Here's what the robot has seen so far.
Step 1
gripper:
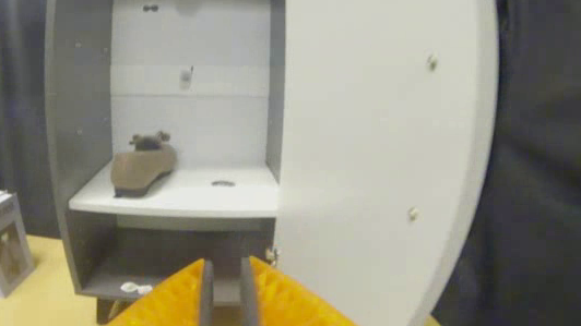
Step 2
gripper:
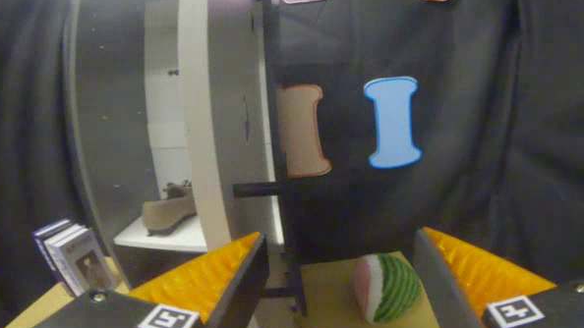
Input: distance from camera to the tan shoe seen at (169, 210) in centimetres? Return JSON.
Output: {"result_cm": 63.2}
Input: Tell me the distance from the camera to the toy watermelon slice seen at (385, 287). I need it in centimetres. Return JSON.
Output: {"result_cm": 71.3}
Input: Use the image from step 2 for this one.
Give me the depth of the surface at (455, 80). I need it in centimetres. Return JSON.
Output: {"result_cm": 84.8}
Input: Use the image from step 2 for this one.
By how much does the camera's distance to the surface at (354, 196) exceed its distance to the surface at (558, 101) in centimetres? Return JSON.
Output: {"result_cm": 37.5}
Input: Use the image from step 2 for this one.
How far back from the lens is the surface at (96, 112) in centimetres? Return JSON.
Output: {"result_cm": 56.7}
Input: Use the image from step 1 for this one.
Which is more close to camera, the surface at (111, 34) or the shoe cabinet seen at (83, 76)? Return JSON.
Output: {"result": "shoe cabinet seen at (83, 76)"}
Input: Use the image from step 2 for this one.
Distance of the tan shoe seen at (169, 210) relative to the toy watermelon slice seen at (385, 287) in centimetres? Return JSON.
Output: {"result_cm": 52.8}
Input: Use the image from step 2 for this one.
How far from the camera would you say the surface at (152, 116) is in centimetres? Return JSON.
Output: {"result_cm": 79.9}
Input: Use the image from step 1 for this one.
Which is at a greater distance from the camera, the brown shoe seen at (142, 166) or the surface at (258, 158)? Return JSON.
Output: {"result": "surface at (258, 158)"}
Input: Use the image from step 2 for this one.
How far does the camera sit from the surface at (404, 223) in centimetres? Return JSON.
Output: {"result_cm": 103.3}
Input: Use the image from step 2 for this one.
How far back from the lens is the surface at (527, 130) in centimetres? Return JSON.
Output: {"result_cm": 78.7}
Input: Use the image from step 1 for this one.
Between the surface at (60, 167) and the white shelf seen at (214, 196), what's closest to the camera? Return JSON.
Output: {"result": "surface at (60, 167)"}
